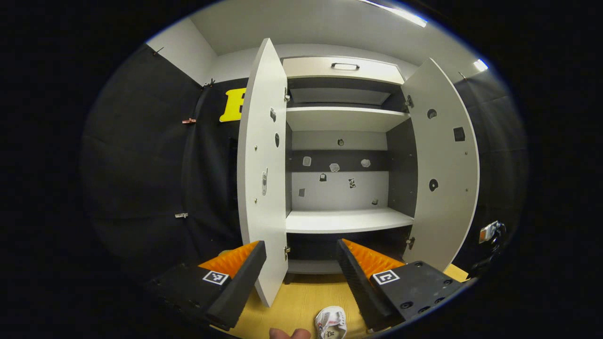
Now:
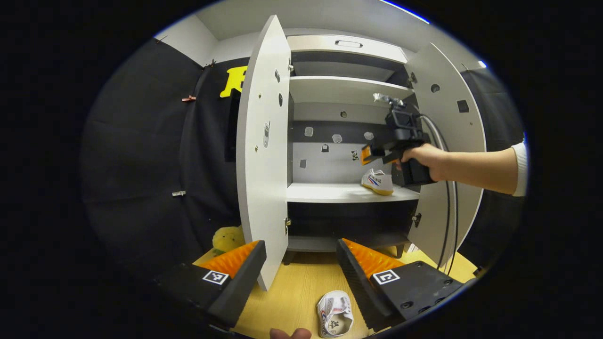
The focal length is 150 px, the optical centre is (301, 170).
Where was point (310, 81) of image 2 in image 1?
[307, 112]
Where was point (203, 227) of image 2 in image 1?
[205, 247]
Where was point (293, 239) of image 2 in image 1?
[293, 263]
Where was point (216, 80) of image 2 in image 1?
[216, 102]
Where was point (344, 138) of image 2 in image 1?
[341, 166]
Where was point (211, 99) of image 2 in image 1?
[211, 122]
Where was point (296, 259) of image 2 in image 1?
[296, 280]
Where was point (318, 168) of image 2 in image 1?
[316, 196]
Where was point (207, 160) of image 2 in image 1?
[209, 185]
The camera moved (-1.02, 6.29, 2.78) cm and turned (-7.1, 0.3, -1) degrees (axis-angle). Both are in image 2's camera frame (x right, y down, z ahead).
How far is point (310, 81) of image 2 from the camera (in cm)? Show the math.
In image 1: (307, 112)
Lens distortion: too large to triangulate
Depth by eye ≈ 45.2 cm
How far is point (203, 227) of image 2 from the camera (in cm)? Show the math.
In image 1: (205, 247)
Lens distortion: too large to triangulate
Depth by eye ≈ 81.9 cm
